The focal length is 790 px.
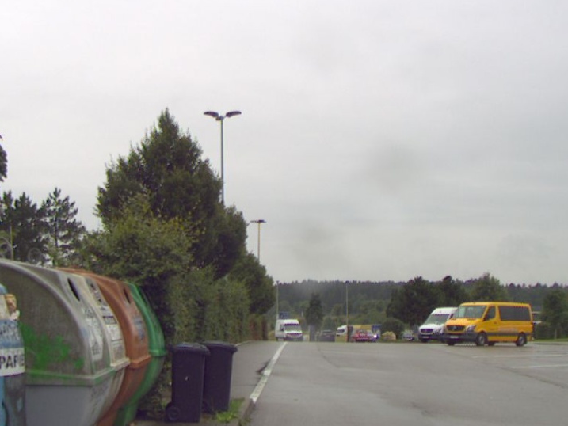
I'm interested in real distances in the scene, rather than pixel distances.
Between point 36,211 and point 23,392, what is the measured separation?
5944 centimetres

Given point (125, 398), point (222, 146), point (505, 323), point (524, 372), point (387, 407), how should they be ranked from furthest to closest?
1. point (505, 323)
2. point (222, 146)
3. point (524, 372)
4. point (387, 407)
5. point (125, 398)

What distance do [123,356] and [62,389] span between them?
173 cm

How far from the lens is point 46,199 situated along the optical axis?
206 feet

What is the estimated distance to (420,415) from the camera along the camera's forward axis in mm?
11351

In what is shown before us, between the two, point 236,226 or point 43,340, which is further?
point 236,226

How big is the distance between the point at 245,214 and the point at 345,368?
11.1 metres

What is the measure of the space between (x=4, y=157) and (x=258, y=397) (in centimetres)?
578

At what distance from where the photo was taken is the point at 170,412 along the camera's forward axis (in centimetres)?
907

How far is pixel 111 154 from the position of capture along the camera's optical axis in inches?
826

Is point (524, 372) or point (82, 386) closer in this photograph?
point (82, 386)

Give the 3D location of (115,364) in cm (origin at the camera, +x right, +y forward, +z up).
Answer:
(-140, 631, -120)

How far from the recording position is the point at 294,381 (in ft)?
51.8

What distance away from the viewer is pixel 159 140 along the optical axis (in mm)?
20929

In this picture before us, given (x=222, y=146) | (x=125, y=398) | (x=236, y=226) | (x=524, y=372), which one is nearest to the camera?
(x=125, y=398)

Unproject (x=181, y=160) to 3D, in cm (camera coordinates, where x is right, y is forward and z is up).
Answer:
(-276, 2110, 135)

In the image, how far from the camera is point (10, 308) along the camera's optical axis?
4.47 metres

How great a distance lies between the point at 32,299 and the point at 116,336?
1.53 meters

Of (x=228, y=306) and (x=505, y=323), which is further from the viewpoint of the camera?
(x=505, y=323)

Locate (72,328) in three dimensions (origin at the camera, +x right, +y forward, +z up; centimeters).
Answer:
(-150, 539, -78)

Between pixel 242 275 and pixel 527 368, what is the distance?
74.2 ft

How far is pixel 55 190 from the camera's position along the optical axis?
207 ft

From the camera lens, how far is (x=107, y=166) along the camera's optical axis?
67.4ft
